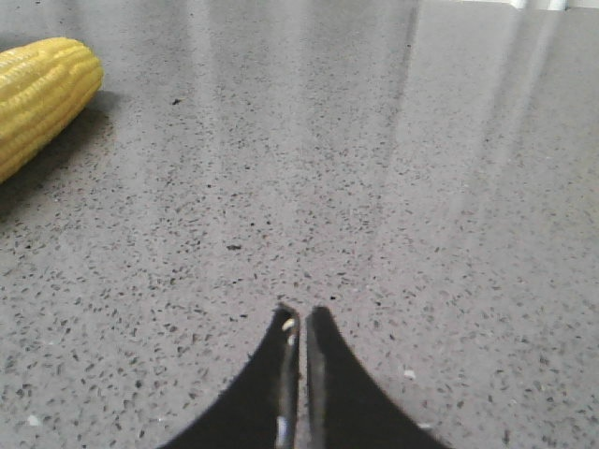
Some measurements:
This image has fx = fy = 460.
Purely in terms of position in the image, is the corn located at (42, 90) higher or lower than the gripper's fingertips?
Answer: higher
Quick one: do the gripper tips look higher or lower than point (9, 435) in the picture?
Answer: higher
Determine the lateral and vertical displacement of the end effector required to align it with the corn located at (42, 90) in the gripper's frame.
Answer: 5.2 in to the left, then 1.9 in up
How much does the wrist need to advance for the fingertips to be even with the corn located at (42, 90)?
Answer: 5.7 in
